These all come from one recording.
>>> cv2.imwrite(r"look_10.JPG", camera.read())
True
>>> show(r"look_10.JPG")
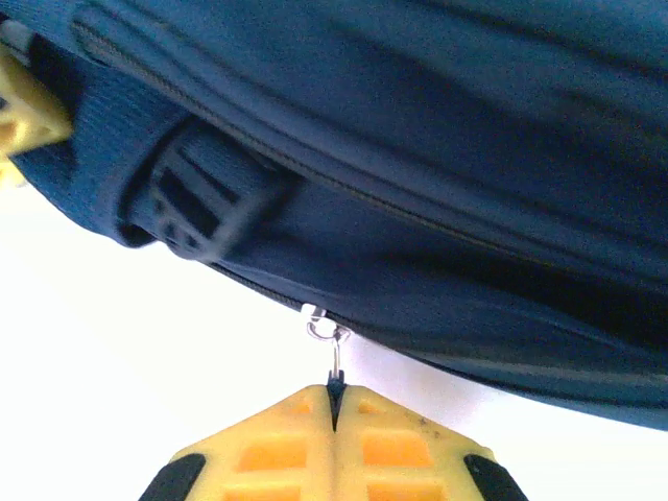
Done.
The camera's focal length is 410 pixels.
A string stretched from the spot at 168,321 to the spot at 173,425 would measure 3.5 cm.
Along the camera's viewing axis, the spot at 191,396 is 14.0 cm out.
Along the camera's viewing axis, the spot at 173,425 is 14.0 cm out.
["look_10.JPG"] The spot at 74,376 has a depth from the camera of 14.8 cm.
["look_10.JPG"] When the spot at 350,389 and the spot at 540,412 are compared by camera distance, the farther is the spot at 540,412.
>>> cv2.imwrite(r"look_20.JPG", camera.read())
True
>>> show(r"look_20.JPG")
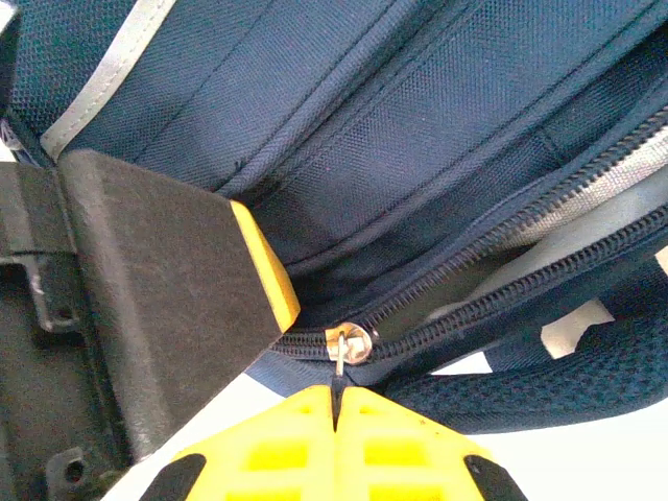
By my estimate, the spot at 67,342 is 7.0 cm from the camera.
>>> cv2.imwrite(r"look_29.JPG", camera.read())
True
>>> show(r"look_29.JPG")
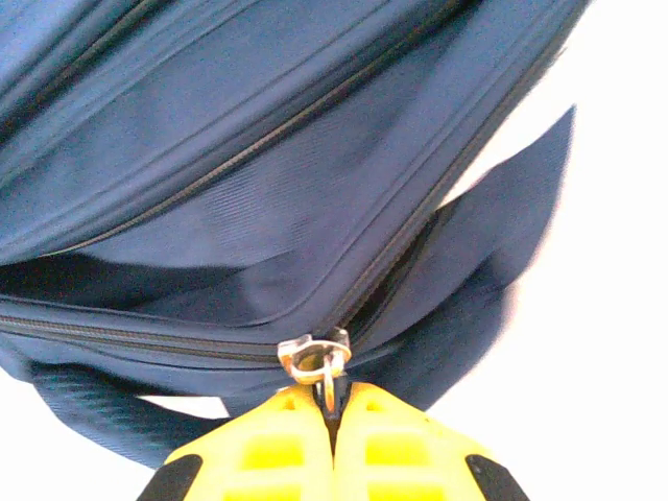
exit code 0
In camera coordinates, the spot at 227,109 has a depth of 9.3 cm.
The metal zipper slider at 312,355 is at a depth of 9.7 cm.
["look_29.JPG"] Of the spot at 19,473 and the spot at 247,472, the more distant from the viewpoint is the spot at 19,473.
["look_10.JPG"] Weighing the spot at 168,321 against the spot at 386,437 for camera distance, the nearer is the spot at 386,437.
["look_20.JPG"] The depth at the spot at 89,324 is 7.3 cm.
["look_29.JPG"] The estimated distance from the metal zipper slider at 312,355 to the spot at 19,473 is 21.8 cm.
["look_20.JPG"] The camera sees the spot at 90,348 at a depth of 7.2 cm.
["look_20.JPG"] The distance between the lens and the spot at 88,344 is 7.2 cm.
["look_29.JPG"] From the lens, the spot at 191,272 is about 11.5 cm away.
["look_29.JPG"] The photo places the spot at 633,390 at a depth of 15.4 cm.
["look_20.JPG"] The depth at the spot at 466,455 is 6.3 cm.
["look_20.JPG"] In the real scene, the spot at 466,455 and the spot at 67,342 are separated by 6.9 cm, point to point.
